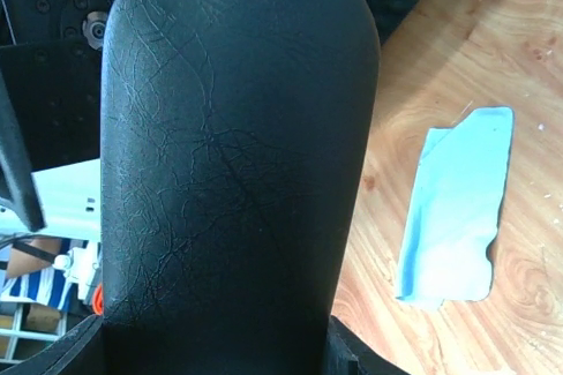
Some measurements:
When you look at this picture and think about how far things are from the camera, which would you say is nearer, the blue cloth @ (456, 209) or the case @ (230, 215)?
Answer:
case
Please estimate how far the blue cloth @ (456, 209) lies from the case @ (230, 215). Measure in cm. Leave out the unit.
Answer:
30.6
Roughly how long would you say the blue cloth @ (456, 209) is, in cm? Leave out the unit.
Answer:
14.2
